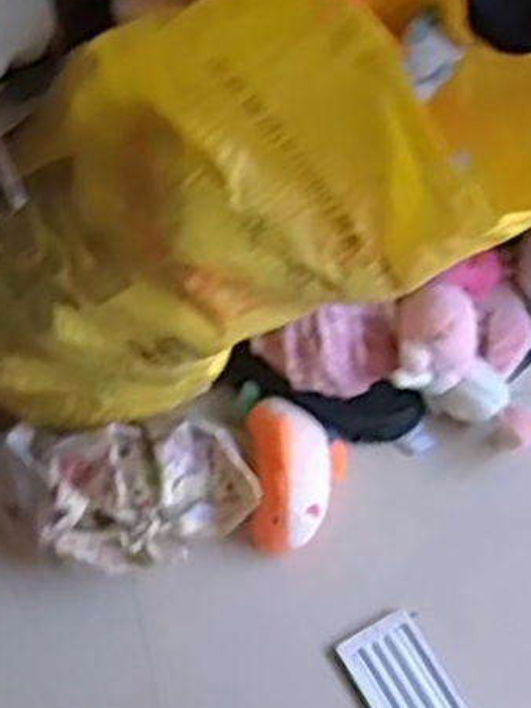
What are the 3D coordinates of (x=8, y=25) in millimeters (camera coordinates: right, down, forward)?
(-274, -348, 1207)

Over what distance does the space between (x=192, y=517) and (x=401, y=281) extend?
47.0cm

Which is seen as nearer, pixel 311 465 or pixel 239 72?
pixel 239 72

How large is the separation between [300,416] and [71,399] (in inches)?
12.19

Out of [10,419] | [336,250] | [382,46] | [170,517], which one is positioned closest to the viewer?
[382,46]

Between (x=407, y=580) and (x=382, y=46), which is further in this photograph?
(x=407, y=580)

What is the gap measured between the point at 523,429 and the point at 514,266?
27.1 centimetres

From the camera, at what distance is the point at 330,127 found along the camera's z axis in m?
1.006

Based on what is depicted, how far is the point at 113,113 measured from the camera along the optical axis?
1.090 metres

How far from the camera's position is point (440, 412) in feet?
5.017

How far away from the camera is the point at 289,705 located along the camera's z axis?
1.408 m

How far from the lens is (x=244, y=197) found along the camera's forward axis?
1077mm

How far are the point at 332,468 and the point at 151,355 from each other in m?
0.355

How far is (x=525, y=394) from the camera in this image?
1524 millimetres

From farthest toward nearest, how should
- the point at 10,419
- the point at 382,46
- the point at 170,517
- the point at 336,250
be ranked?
the point at 10,419, the point at 170,517, the point at 336,250, the point at 382,46

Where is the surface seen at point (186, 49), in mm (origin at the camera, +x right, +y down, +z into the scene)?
(-71, -274, 1016)

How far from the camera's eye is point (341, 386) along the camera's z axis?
4.848 ft

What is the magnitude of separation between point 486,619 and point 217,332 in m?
0.590

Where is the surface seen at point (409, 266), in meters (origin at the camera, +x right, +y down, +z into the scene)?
(0.147, -0.088, 1.110)

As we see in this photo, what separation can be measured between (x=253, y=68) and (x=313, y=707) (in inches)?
32.87

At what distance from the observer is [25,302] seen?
129.0 cm

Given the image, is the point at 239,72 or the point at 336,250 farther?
the point at 336,250

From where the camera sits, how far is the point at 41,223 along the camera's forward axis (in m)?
1.202
